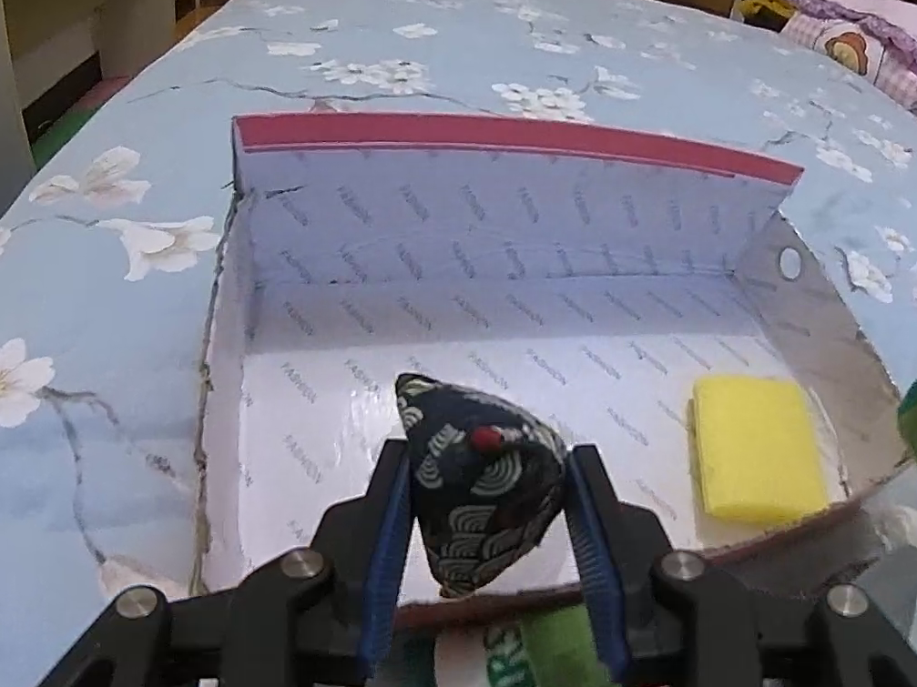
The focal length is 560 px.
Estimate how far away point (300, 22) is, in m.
0.617
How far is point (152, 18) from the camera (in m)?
1.580
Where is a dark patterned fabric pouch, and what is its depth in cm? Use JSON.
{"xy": [485, 463], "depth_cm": 9.6}
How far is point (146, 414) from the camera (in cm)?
19.1
